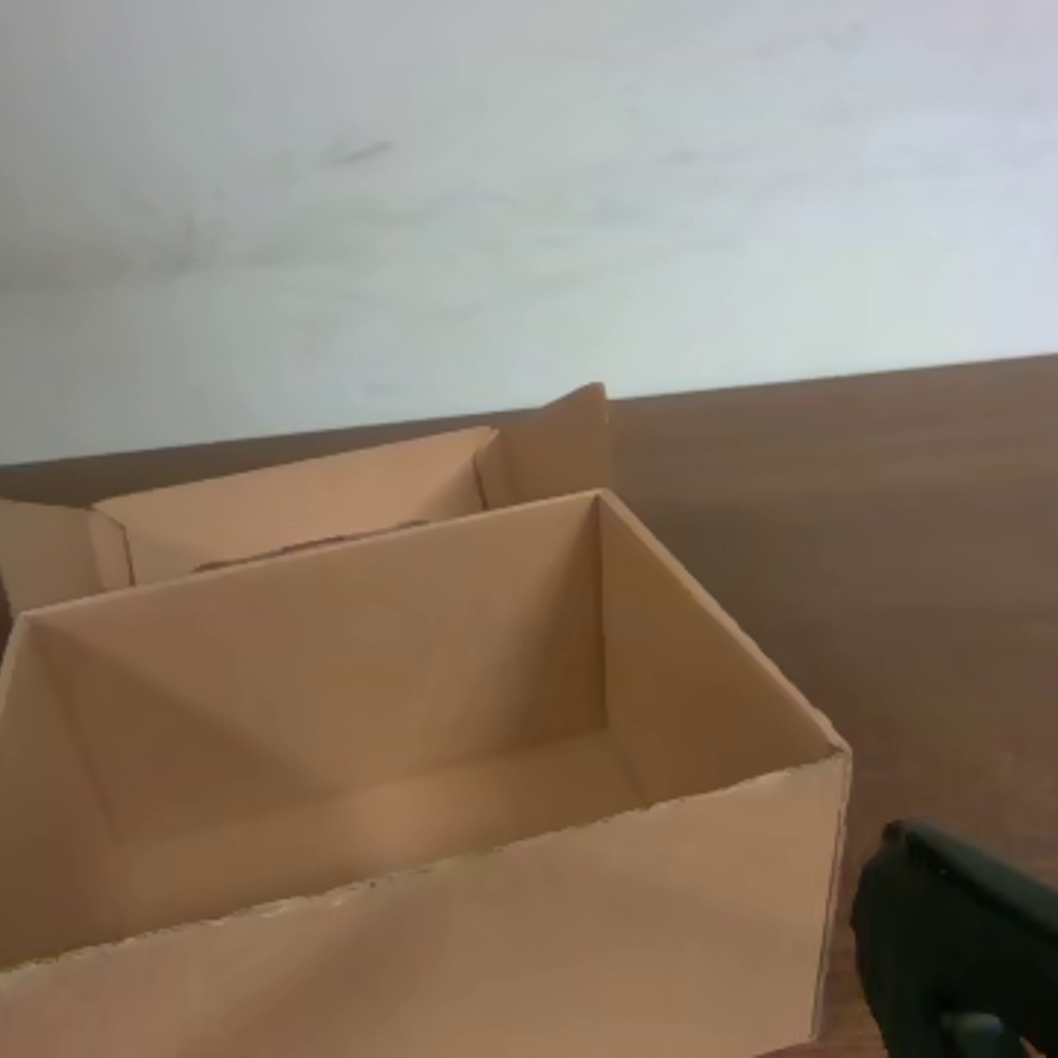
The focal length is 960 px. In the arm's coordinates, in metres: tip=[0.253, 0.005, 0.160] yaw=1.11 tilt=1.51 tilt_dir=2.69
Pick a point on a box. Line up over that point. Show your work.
Box: at (401, 806)
Going straight down, the gripper lands: below the picture
Gap right in the picture ≈ -0.025 m
Gap up in the picture ≈ 0.179 m
Picture right, in the arm's axes = (cos(yaw), sin(yaw)) = (cos(1.11), sin(1.11)) = (0.445, 0.896)
Picture up, in the arm's axes = (-sin(yaw), cos(yaw)) = (-0.896, 0.445)
Move = gap right × picture right + gap up × picture up = -0.025 × (0.445, 0.896) + 0.179 × (-0.896, 0.445) = (-0.172, 0.057) m
Goal = tip + move = (0.253, 0.005) + (-0.172, 0.057) = (0.081, 0.062) m
Distance to move = √((-0.172)² + 0.057²) = 0.181 m
Lined up to begin with (within 0.02 m)? 0.181 ≥ 0.02, so no
